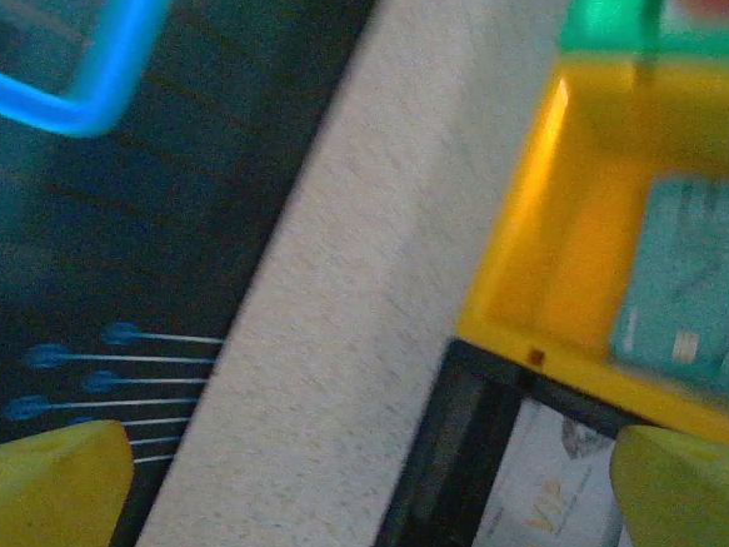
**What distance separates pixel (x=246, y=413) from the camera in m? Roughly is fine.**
Its depth is about 0.36 m.

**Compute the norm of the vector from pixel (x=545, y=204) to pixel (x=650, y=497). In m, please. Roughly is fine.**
approx 0.15 m

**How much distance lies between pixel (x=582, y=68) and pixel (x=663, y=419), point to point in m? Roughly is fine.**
Approximately 0.13 m.

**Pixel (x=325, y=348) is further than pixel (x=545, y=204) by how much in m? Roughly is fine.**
I'd say 0.12 m.

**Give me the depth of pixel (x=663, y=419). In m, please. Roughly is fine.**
Around 0.16 m.

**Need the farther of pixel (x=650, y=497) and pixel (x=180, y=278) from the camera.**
Probably pixel (x=180, y=278).

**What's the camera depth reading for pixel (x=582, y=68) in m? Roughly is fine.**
0.19 m.

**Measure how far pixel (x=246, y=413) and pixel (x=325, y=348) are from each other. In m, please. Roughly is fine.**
approx 0.09 m

